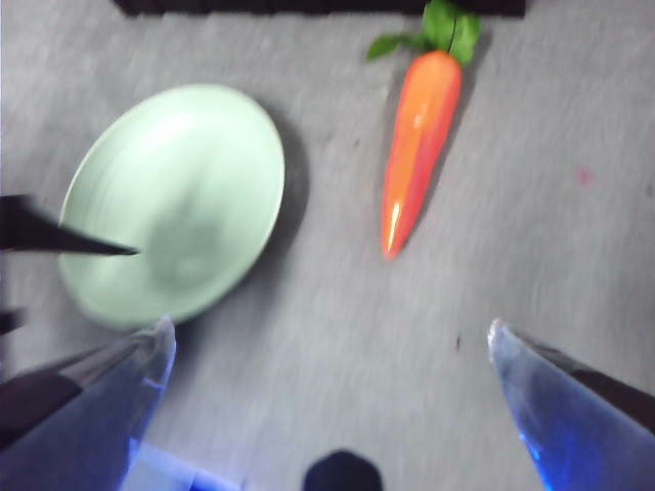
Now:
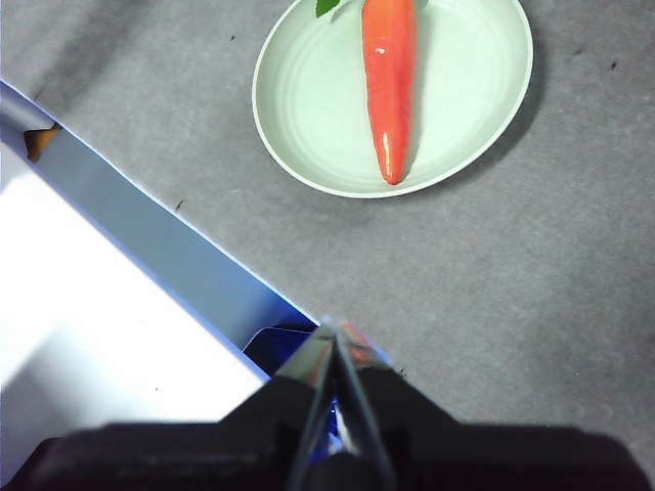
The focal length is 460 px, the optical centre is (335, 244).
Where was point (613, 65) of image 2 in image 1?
[357, 143]
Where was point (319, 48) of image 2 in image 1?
[121, 189]
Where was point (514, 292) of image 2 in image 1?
[323, 365]
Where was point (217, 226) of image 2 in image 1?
hidden
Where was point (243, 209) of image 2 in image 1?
hidden
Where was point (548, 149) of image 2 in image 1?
[323, 228]
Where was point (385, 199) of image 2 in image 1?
[201, 312]
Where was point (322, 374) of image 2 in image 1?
on the gripper
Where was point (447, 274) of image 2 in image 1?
[267, 366]
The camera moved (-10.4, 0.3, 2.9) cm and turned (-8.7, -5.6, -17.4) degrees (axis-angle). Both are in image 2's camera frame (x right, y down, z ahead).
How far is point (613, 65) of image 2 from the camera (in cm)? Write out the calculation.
Same point in image 1: (357, 143)
Lens distortion: small
Corrected for the turn = (357, 143) rotated by (8.7, 5.6, 17.4) degrees = (446, 85)
Disparity in x = 446 - 613 = -167 px
Pixels from centre = 446 - 335 = 111 px
Depth = (focal length * move right - pixels from centre * move ahead) / disparity = (460 * (-10.4) - 111 * 2.9) / (-167) = (-4784 - 321.9) / (-167) = -5105.9 / (-167) = 30.6 cm
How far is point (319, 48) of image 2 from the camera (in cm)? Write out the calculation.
Same point in image 1: (121, 189)
Lens distortion: small
Corrected for the turn = (121, 189) rotated by (8.7, 5.6, 17.4) degrees = (202, 65)
Disparity in x = 202 - 319 = -117 px
Pixels from centre = 202 - 335 = -133 px
Depth = (focal length * move right - pixels from centre * move ahead) / disparity = (460 * (-10.4) - (-133) * 2.9) / (-117) = (-4784 - (-385.7)) / (-117) = -4398.3 / (-117) = 37.6 cm
